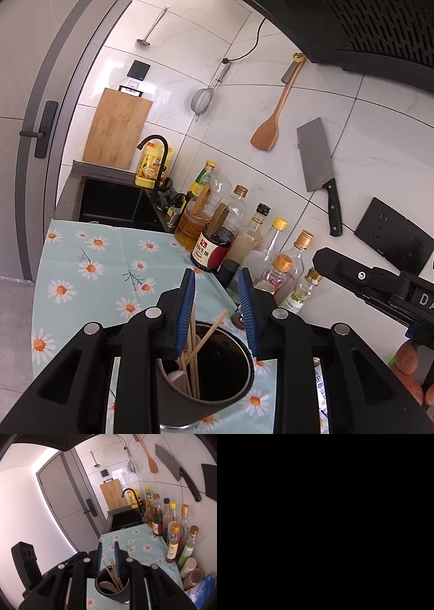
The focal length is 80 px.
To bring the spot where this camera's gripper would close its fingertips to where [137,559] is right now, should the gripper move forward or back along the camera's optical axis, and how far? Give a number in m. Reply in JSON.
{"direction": "forward", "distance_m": 0.262}

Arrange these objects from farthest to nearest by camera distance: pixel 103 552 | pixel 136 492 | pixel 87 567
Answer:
pixel 136 492 > pixel 103 552 > pixel 87 567

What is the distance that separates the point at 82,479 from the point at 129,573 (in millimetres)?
1190

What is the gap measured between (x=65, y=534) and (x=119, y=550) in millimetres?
1672

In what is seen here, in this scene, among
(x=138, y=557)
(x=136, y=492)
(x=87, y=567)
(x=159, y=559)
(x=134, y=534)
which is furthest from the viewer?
(x=136, y=492)

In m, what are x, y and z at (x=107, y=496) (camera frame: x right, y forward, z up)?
(0.002, 1.030, 0.360)

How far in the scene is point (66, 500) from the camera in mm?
1174

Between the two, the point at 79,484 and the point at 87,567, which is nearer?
the point at 87,567

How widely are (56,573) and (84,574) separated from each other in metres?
0.027

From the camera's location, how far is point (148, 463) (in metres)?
0.406

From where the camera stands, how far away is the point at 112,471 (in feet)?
2.889

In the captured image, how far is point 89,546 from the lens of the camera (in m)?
1.581

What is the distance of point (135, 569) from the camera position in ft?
0.218

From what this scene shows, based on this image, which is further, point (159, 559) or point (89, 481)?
point (89, 481)

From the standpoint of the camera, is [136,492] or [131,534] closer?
[131,534]

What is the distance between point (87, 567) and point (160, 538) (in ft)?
1.671

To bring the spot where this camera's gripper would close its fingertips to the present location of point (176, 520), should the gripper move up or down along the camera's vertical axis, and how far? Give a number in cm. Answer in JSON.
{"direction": "up", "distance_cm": 5.2}

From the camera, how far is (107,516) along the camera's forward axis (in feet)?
3.702

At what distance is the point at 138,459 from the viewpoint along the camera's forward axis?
1.716 ft

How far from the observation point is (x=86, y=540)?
4.979ft

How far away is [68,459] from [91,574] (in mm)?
1371

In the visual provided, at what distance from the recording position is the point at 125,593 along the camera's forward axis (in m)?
0.160

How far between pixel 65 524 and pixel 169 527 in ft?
4.960

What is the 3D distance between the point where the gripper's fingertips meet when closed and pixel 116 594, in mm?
142

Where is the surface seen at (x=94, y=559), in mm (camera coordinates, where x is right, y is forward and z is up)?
(-15, 87, -40)

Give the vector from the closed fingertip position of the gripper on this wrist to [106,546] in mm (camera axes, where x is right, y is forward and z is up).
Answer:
(-11, 456, -128)

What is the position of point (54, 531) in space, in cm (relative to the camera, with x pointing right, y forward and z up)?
(-100.8, 135.6, -14.5)
